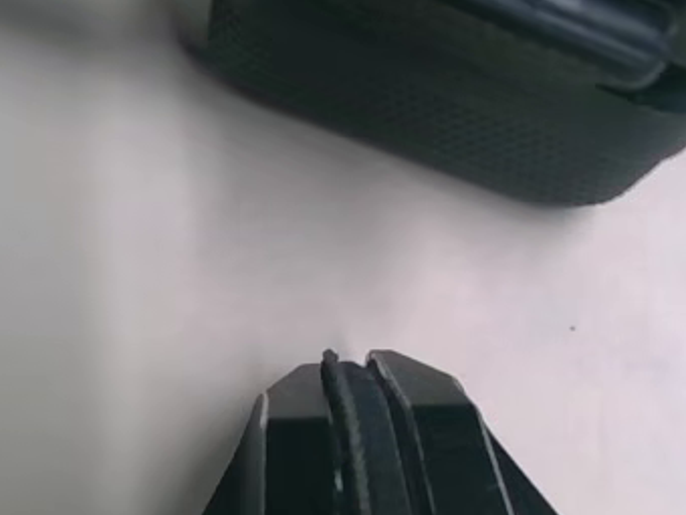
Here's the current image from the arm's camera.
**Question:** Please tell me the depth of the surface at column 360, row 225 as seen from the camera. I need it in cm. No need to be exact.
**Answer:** 11 cm

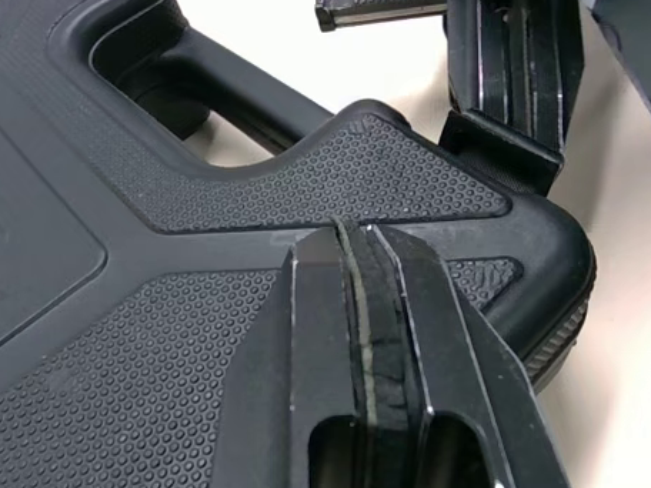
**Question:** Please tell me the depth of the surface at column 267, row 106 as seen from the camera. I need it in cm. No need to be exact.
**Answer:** 17 cm

